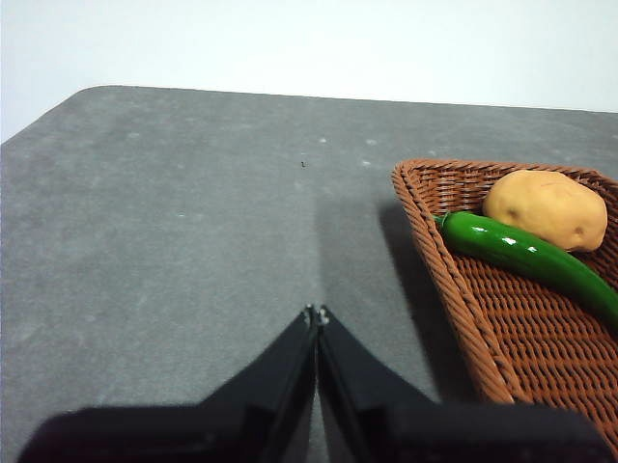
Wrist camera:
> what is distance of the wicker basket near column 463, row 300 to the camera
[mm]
229mm
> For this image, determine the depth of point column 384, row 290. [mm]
326mm
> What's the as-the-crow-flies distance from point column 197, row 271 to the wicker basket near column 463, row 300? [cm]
19.3cm
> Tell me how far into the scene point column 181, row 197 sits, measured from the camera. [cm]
42.1cm
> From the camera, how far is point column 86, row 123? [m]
0.557m
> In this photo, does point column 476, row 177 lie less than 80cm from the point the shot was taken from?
yes
